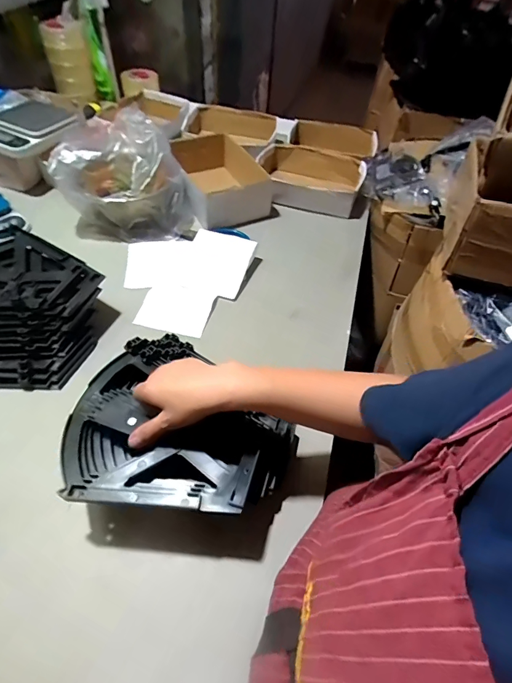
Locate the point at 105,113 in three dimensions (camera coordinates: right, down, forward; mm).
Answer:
(-436, -660, 1136)

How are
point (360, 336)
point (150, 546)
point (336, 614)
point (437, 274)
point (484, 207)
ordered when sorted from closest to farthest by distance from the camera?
point (336, 614) < point (150, 546) < point (484, 207) < point (437, 274) < point (360, 336)

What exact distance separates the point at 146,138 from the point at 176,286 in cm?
33.0

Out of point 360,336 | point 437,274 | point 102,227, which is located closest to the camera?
point 437,274

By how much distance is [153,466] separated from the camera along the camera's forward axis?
1.496 feet

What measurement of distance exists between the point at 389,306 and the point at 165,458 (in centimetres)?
73.7

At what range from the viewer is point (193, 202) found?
0.89 m

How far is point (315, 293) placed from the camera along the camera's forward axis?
100.0 cm

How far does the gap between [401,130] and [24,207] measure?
1143 millimetres

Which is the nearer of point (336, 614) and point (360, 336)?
point (336, 614)

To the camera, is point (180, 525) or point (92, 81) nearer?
point (180, 525)

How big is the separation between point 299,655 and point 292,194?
34.01 inches

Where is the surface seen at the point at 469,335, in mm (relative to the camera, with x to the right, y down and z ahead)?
(306, -9, 563)

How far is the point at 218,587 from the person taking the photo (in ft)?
1.47

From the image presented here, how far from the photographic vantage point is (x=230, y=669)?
0.40m

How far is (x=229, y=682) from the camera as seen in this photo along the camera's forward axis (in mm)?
394

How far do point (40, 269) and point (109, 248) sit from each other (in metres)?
0.18

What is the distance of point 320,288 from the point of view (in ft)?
3.27

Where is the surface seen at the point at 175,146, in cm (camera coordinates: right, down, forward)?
(-21.0, -50.6, 101.6)

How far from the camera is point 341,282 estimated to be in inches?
38.84

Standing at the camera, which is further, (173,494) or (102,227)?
(102,227)

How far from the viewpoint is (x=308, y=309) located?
1022 mm

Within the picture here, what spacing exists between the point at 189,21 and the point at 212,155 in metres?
1.90
